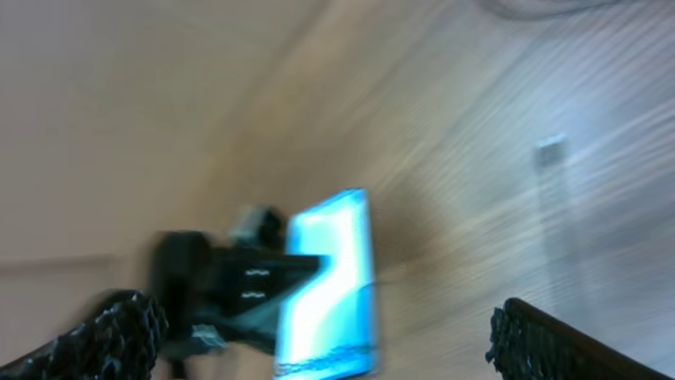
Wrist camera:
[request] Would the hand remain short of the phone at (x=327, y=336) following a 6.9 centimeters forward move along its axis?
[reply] Yes.
